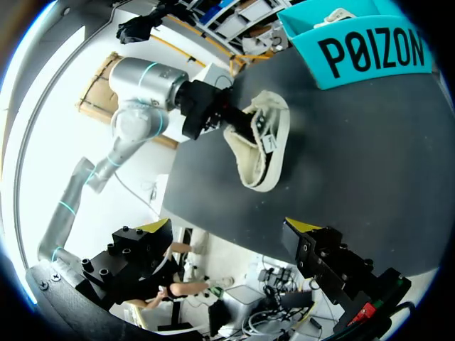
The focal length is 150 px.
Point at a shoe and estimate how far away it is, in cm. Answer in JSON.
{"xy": [271, 143], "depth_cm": 29.2}
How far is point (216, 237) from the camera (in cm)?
145.2
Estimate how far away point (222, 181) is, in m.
0.450
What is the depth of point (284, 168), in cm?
30.7
